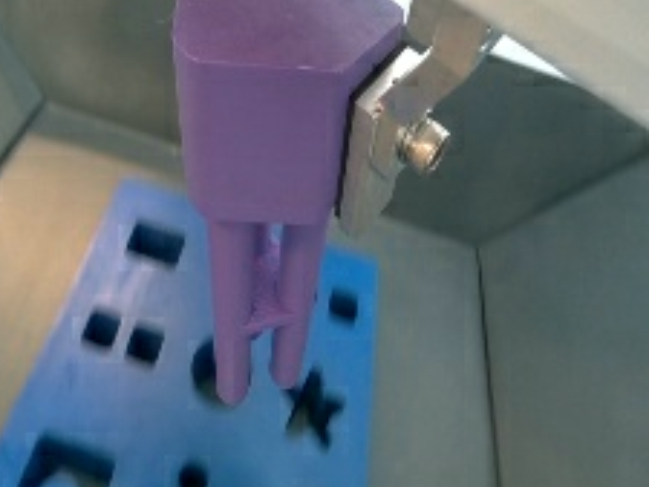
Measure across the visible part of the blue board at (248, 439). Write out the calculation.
Real span ≈ 22.6 cm
Opposite edges: (34, 366), (365, 479)
Span in the image = √((365 - 34)² + (479 - 366)²) = 350 px
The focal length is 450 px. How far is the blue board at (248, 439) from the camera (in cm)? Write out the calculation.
Distance from the camera = focal length × real span / span in the image = 450 × 22.6 / 350 = 29.1 cm
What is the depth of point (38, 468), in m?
0.282
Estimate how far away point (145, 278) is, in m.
0.346
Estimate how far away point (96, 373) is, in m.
0.303
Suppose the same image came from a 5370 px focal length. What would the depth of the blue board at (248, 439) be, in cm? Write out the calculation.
Distance from the camera = focal length × real span / span in the image = 5370 × 22.6 / 350 = 346.7 cm
